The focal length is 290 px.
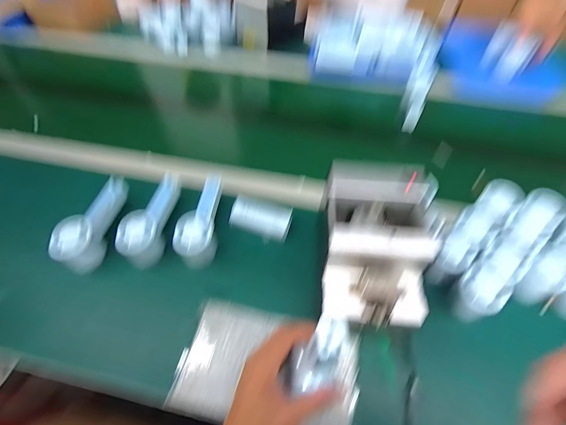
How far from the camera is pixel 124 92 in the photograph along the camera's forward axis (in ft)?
4.11

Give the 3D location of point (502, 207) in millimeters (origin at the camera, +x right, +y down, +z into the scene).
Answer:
(354, -8, 477)

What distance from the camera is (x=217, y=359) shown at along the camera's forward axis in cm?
39.7

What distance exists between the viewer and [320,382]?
0.33 meters

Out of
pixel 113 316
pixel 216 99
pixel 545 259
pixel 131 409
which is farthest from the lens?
pixel 216 99

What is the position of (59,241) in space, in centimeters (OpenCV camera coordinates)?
(-33.1, 4.3, 43.6)

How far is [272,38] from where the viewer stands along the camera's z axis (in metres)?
0.85

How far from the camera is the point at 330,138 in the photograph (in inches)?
42.78

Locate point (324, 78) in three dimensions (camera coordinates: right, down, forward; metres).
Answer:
(0.115, -0.368, 0.813)

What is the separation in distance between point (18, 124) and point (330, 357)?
118.8 centimetres

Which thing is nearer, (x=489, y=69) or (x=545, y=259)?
(x=545, y=259)

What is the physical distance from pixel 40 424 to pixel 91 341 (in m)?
0.52

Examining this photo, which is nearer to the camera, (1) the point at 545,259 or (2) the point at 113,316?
(1) the point at 545,259

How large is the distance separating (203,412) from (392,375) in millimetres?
246

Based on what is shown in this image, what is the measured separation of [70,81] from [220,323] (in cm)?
108.2

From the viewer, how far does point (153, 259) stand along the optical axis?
0.47m

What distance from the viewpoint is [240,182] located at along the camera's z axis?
21.91 inches

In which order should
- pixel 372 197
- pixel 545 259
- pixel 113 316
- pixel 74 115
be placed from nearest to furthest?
pixel 372 197
pixel 545 259
pixel 113 316
pixel 74 115

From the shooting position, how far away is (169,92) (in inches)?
57.28

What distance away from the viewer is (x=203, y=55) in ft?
2.94

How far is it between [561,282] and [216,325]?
48.0 centimetres

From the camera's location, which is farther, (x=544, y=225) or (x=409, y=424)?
(x=544, y=225)

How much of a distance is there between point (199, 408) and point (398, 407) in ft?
0.81
